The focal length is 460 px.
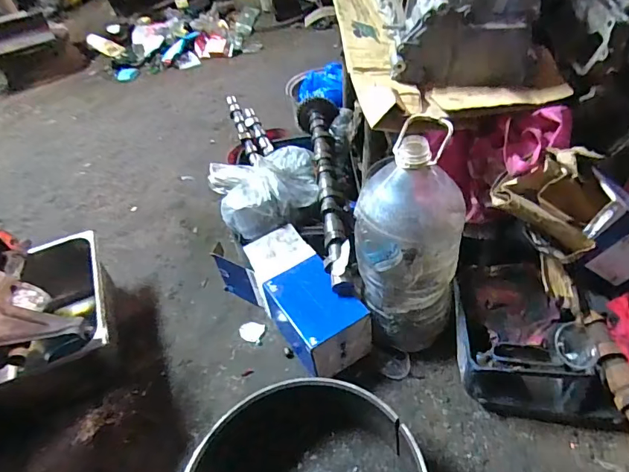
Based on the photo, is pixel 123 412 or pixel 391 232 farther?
pixel 123 412

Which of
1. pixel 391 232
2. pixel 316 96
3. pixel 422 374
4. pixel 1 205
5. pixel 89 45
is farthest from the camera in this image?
pixel 89 45

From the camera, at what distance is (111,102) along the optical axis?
1.79 metres

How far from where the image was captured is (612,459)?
66.7 centimetres

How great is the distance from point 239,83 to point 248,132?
612 mm

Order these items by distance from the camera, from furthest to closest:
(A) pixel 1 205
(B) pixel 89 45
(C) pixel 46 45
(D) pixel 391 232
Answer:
1. (B) pixel 89 45
2. (C) pixel 46 45
3. (A) pixel 1 205
4. (D) pixel 391 232

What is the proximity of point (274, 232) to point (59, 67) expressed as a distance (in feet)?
5.01

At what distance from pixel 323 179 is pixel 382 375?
1.417 feet

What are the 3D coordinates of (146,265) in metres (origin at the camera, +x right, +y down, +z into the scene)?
(-0.402, 0.071, 1.128)

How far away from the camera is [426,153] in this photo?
623 millimetres

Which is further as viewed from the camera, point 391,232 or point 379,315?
point 379,315

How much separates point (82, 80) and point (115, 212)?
0.94 metres

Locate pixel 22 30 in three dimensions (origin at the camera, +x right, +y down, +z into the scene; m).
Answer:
(-1.179, -0.836, 1.940)

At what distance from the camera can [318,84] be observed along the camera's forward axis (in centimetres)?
121.6

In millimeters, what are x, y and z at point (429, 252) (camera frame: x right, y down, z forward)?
(171, 25, 659)

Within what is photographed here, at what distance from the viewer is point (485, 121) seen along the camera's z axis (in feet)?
2.46

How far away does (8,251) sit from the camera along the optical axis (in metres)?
0.74

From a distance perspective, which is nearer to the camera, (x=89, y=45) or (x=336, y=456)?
(x=336, y=456)

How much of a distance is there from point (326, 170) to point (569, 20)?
532 mm

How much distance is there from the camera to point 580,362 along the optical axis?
2.141 feet

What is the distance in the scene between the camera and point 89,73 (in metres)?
1.96

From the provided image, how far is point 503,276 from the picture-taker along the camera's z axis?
782 mm

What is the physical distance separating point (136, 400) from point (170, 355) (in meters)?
0.10
